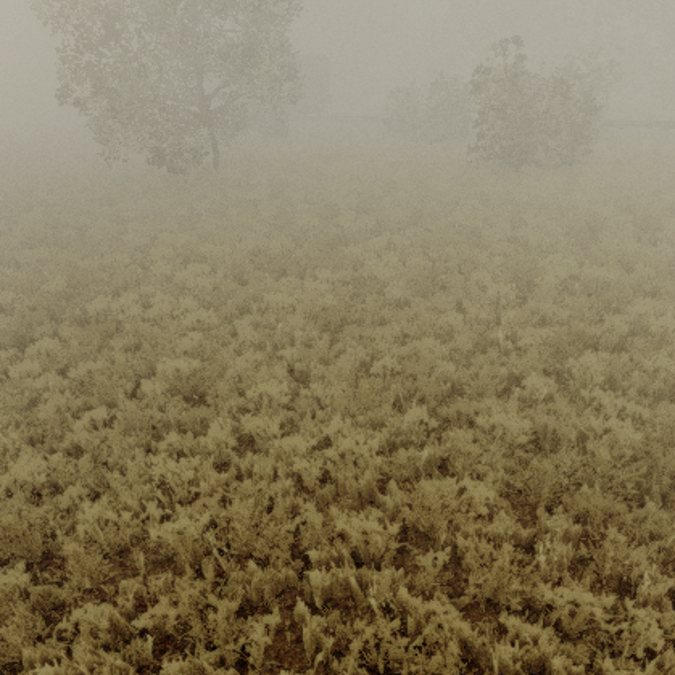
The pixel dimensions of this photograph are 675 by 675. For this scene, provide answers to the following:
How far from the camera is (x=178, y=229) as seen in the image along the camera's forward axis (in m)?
16.8

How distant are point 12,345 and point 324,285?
630 centimetres

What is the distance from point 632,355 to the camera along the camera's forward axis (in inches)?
316

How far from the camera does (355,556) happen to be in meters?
5.17

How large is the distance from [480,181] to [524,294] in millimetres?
10817

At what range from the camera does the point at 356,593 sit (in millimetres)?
4648

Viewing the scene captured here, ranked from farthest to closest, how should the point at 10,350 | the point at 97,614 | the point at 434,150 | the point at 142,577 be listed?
the point at 434,150 → the point at 10,350 → the point at 142,577 → the point at 97,614

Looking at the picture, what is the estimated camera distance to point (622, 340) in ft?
27.9

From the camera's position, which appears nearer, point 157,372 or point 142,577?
point 142,577

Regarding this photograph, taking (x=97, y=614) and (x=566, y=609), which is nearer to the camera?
(x=566, y=609)

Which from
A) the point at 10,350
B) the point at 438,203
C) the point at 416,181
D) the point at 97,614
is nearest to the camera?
the point at 97,614

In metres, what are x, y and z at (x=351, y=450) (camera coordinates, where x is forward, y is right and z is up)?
(6.56, 0.19, -1.48)

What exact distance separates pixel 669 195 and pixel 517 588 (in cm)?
1545

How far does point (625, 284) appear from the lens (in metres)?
10.3

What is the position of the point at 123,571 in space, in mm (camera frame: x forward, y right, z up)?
(5266, -2275, -2491)

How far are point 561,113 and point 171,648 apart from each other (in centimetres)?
2361

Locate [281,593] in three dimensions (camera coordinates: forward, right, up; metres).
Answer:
(4.90, -0.56, -2.55)

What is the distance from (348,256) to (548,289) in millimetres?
4540

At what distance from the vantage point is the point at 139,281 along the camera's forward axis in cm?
1238

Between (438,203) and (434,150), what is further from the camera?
(434,150)
